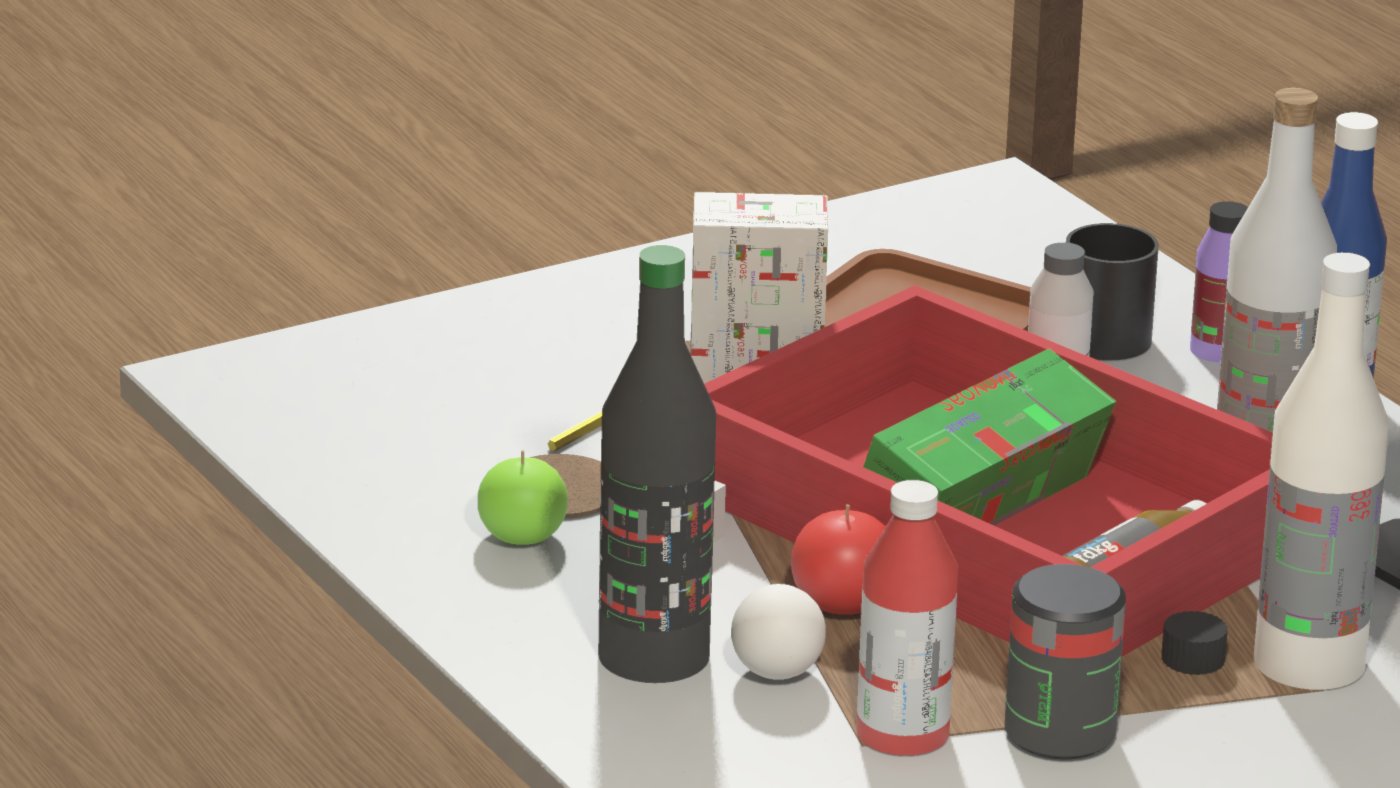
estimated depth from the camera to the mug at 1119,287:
12 feet
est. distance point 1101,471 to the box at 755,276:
1 foot
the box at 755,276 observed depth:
12 feet
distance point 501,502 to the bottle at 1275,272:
2 feet
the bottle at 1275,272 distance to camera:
11 feet
